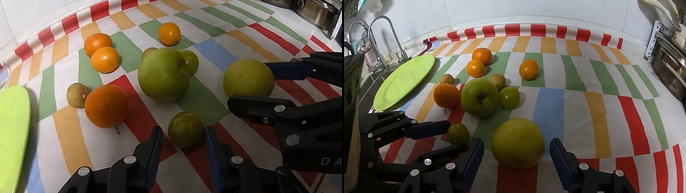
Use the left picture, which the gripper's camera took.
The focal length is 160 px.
Determine the physical width of the big green apple at x=163, y=77. I need it in centimetres. Just the number.
=> 4.6
What's the small green fruit at x=185, y=129's width, in centimetres? Just the number.
=> 2.8
Determine whether the striped cloth at x=211, y=59 or the small green fruit at x=185, y=129 is closer to the camera.
=> small green fruit
